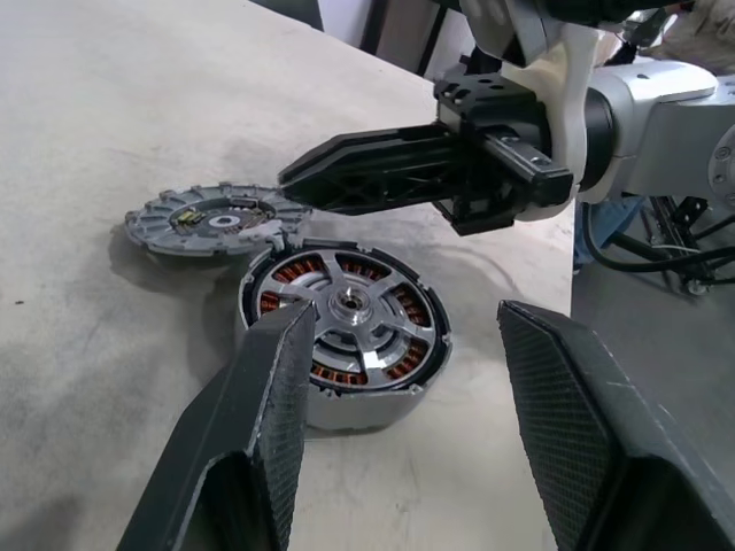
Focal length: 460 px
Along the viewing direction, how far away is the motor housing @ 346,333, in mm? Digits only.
165
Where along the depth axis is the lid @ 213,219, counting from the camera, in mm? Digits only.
212
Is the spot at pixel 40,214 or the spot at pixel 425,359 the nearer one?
spot at pixel 425,359
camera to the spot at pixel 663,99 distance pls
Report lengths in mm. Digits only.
199
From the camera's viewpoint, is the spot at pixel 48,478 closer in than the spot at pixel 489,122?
yep
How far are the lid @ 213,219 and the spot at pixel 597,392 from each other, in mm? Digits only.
187
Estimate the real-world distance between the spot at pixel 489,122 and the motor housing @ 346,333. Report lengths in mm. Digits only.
97
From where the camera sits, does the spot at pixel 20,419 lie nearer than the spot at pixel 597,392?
nope
